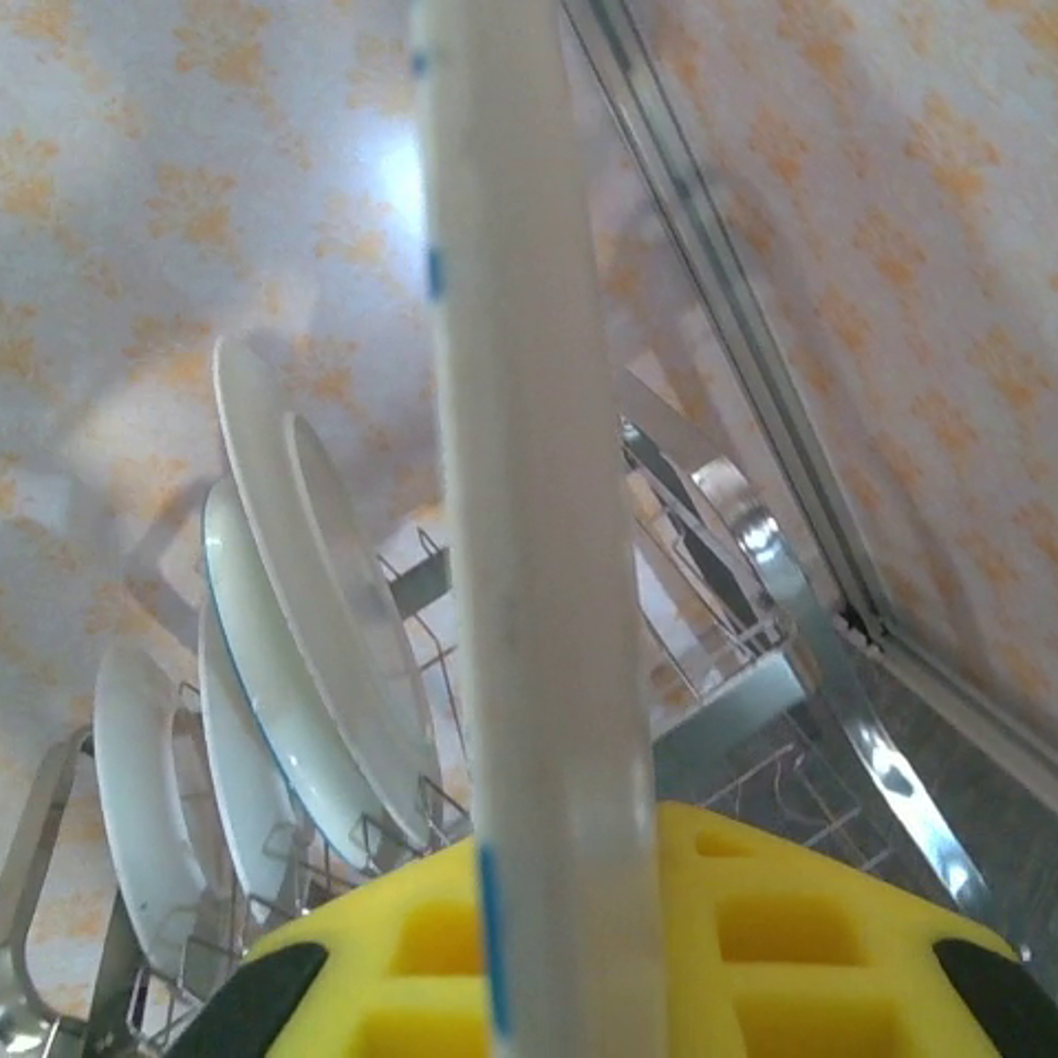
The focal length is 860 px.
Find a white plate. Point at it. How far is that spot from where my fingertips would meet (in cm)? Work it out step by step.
Where the fingertips would meet: at (627, 845), depth ≈ 9.3 cm
White plate: at (333, 596), depth ≈ 32.5 cm
Ahead = object depth − fingertip depth = 32.5 − 9.3 = 23.2 cm
Right of the fingertips ≈ -11.0 cm
Down from the fingertips ≈ -0.7 cm
Straight-line distance = √(ahead² + right² + down²) = √(23.2² + (-11.0)² + (-0.7)²) = 25.7 cm
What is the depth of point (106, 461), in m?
0.560
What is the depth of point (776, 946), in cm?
7.1
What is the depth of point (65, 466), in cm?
55.1
